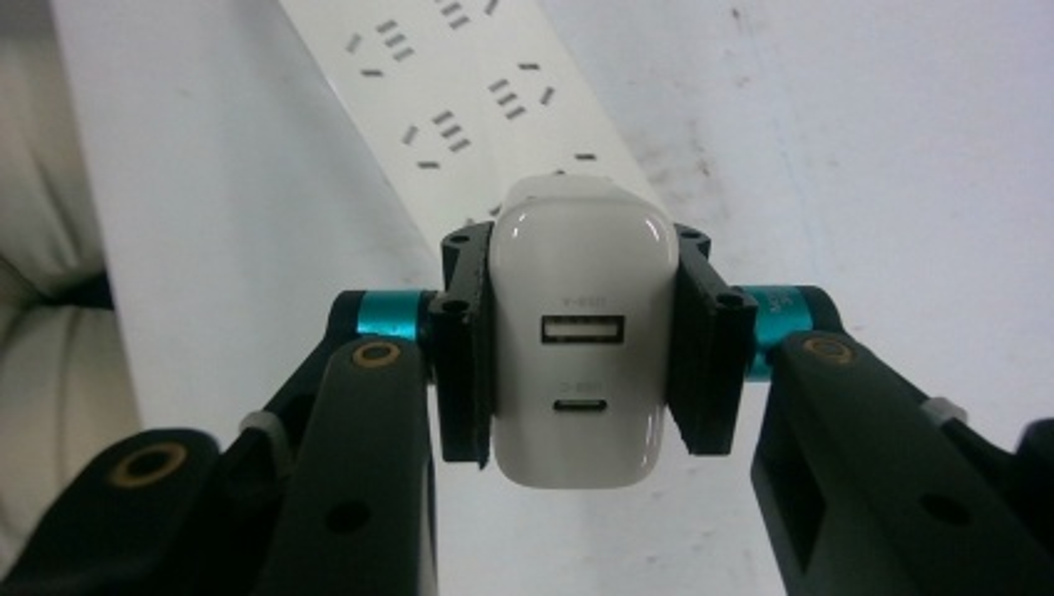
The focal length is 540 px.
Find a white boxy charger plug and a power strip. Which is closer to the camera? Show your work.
White boxy charger plug: at (582, 242), depth ≈ 8.9 cm
Power strip: at (473, 108), depth ≈ 20.9 cm
Comparison: 8.9 < 20.9
Closer: white boxy charger plug
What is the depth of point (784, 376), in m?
0.073
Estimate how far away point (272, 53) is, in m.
0.235
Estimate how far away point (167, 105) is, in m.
0.231
